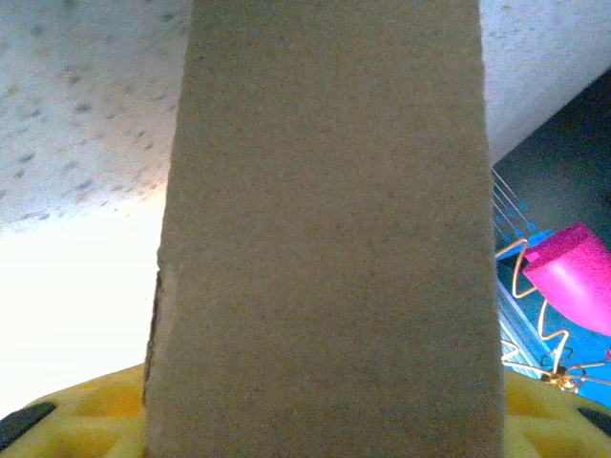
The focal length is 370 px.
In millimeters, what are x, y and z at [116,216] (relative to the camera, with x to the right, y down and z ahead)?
(-64, -4, 126)

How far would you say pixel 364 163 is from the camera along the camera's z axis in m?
0.059

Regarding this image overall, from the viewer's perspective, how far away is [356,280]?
5.5 cm

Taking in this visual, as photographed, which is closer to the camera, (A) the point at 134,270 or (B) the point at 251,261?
(B) the point at 251,261

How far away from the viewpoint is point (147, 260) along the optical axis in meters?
0.174

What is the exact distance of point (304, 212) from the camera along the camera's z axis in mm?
58

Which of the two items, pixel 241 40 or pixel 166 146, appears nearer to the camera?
pixel 241 40

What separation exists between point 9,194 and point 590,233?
49.6 centimetres

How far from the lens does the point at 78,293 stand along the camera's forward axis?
16.4cm

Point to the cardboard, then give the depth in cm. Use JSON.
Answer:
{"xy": [325, 239], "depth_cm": 5.7}

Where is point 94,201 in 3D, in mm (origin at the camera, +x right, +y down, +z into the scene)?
(-64, -8, 112)

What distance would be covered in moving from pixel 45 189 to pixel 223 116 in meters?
0.065

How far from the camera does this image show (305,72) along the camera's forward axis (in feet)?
0.207

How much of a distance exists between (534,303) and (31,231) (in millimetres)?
841

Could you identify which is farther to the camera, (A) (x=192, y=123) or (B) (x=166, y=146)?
(B) (x=166, y=146)

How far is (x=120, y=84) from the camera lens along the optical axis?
81mm

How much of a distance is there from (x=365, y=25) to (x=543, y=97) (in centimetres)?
38.4

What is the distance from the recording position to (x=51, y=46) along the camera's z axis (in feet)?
0.216
